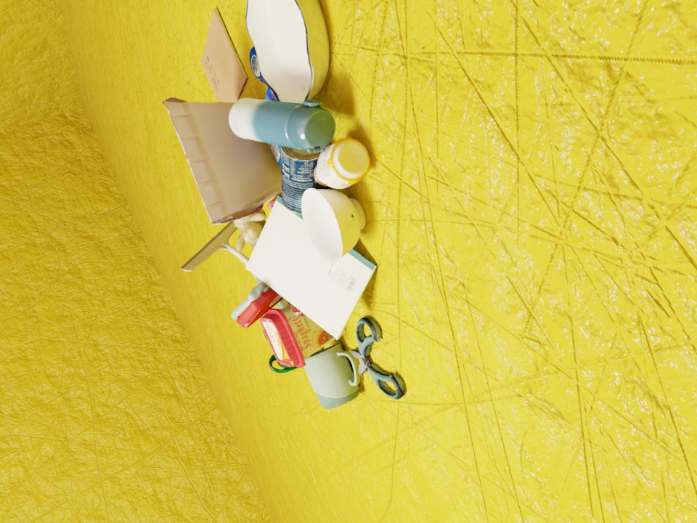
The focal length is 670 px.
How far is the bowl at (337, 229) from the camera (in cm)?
99.5
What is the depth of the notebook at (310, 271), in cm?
108.1
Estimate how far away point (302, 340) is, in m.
1.186
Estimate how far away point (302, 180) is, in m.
0.999
